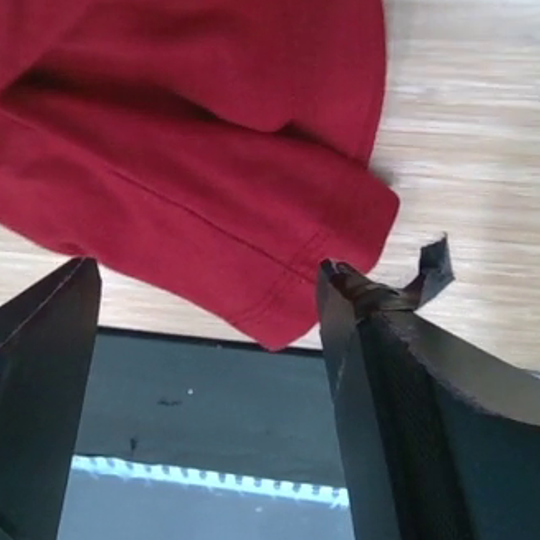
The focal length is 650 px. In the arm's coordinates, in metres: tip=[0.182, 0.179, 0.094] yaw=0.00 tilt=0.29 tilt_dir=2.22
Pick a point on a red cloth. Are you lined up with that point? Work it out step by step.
Red cloth: at (111, 4)
Going straight down, the gripper lands at: (249, 120)
Gap right in the image ≈ -0.039 m
Gap up in the image ≈ 0.038 m
Image right, in the arm's axes = (cos(yaw), sin(yaw)) = (cos(0.00), sin(0.00)) = (1.000, 0.000)
Image up, in the arm's axes = (-sin(yaw), cos(yaw)) = (0.000, 1.000)
Move = gap right · image right + gap up · image up = -0.039 · (1.000, 0.000) + 0.038 · (0.000, 1.000) = (-0.039, 0.038) m
Target = tip + move = (0.182, 0.179) + (-0.039, 0.038) = (0.143, 0.217) m
Length of the move = √((-0.039)² + 0.038²) = 0.054 m
Lined up (within 0.02 m)? 0.054 ≥ 0.02, so no
